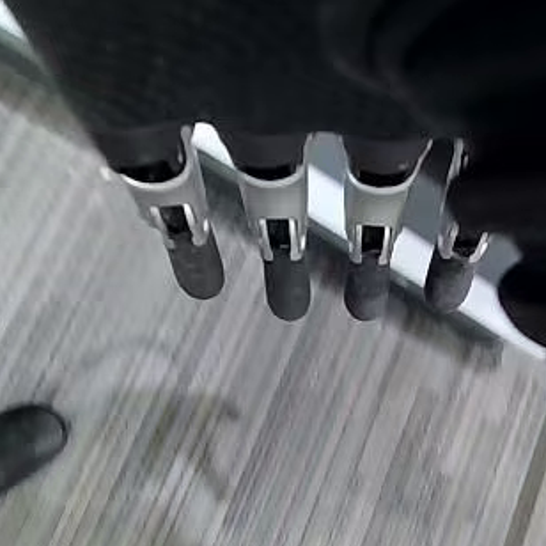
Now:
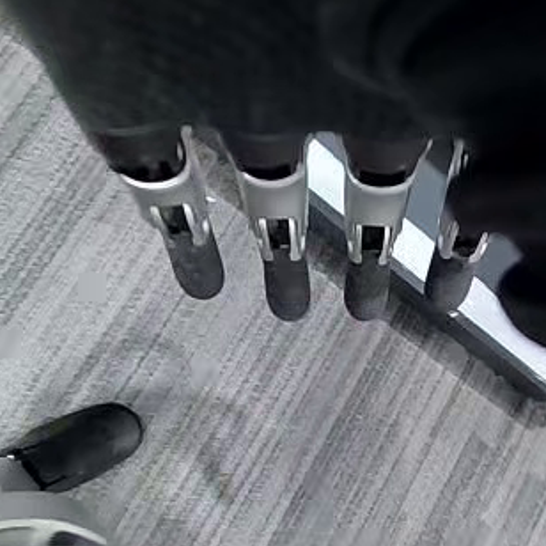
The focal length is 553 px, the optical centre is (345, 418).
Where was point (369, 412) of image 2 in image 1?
[311, 378]
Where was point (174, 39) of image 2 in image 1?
on the gripper
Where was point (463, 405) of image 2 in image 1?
[408, 358]
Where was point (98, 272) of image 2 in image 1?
out of view
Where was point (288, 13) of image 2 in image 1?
on the gripper
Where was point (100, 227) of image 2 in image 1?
out of view
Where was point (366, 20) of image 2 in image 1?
on the gripper
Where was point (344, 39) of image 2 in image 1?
on the gripper
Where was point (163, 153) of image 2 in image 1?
on the gripper
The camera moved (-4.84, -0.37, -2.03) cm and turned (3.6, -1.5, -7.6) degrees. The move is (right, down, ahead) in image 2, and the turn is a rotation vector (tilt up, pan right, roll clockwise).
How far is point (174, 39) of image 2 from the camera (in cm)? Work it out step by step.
Match in image 1: it moves with the camera, so can't triangulate
Depth by eye ≈ 6.6 cm
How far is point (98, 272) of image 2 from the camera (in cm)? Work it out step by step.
Match in image 1: out of view, so can't triangulate
Depth by eye ≈ 54.2 cm
